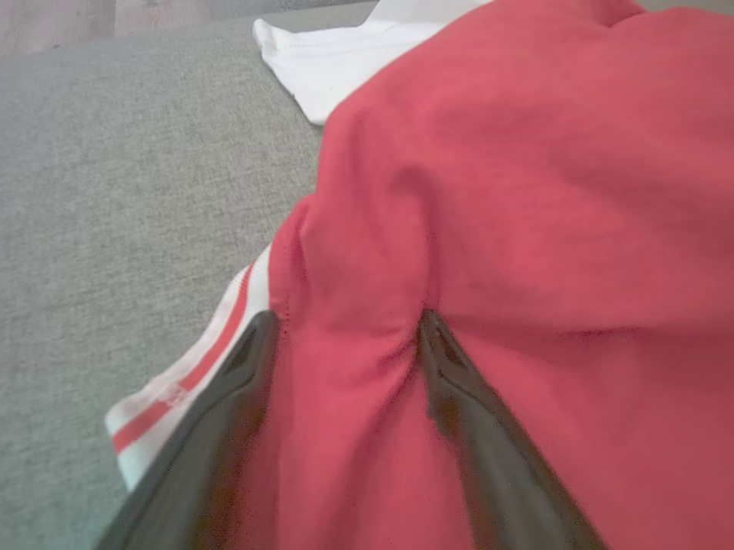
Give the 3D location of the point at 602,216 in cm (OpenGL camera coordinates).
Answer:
(5.4, 1.3, -8.9)

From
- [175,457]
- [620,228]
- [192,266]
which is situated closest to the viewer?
[175,457]

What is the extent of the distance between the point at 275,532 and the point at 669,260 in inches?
4.03

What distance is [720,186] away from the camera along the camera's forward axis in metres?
0.081

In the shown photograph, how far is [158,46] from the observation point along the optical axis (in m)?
0.191

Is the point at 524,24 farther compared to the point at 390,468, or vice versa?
the point at 524,24

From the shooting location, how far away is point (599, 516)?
7.4cm

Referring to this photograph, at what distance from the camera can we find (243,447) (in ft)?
0.237

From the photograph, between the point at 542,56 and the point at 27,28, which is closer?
the point at 542,56

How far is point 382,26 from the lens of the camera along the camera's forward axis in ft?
0.640

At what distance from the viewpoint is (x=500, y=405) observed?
7.6 cm

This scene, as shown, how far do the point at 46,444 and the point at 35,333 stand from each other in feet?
0.105

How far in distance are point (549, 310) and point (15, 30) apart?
1463 millimetres

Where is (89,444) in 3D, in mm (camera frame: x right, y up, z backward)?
(-66, -40, -81)

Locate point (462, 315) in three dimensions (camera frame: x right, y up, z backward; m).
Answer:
(0.024, -0.010, -0.096)

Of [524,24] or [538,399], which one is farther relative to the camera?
[524,24]

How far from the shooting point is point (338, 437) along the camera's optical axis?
7.8cm

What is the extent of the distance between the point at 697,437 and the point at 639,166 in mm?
64

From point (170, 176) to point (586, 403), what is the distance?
0.474 feet

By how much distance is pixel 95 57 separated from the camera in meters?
0.183

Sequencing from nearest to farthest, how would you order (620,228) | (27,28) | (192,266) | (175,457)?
1. (175,457)
2. (620,228)
3. (192,266)
4. (27,28)

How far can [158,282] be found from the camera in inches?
4.15

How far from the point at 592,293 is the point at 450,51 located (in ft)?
0.243
